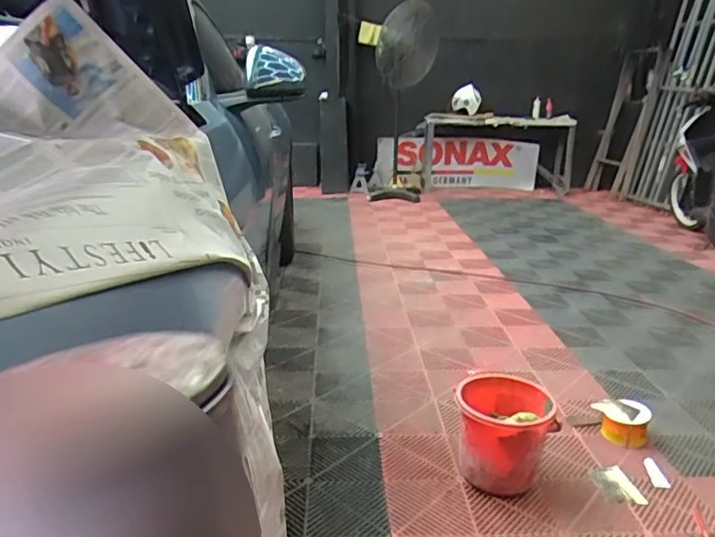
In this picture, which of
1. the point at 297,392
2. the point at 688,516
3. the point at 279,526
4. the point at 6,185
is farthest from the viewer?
the point at 297,392

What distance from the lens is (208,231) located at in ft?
2.258

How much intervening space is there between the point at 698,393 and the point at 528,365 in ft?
1.936

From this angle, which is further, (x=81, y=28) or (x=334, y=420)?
(x=334, y=420)

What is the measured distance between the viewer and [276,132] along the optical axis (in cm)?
250.2

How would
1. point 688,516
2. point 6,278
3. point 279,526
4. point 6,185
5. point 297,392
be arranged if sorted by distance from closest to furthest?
1. point 6,278
2. point 6,185
3. point 279,526
4. point 688,516
5. point 297,392

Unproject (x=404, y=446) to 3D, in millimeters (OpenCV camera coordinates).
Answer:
(134, 513, 1639)

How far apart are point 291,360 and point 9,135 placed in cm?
155.6

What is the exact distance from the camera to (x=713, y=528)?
133.6cm

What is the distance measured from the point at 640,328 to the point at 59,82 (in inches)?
96.81

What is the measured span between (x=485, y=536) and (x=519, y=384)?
0.434 m

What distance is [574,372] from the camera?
2.134m

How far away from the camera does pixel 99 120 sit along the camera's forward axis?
0.863 metres

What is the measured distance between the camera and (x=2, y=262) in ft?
1.192

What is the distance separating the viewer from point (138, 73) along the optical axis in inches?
32.92

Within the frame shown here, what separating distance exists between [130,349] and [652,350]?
2.534 metres

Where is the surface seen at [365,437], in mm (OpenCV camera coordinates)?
(24, 497, 1679)

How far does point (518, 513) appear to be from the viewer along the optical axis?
1.390 metres

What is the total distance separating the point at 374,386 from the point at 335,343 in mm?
390

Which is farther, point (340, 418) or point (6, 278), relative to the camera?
point (340, 418)

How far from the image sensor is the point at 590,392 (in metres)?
2.020

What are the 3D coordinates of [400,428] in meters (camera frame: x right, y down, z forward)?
(0.131, 0.486, 1.731)

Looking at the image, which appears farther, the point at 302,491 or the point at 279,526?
the point at 302,491
